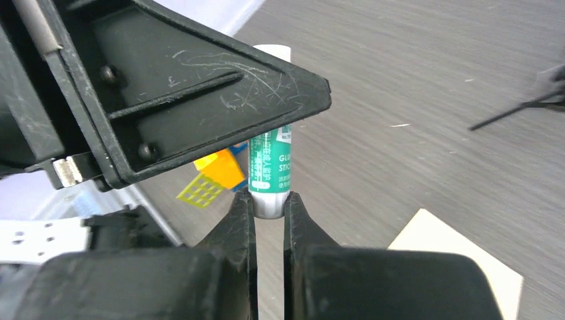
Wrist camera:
| range to the green-and-white glue stick from gripper tips (inches) | 1.6 |
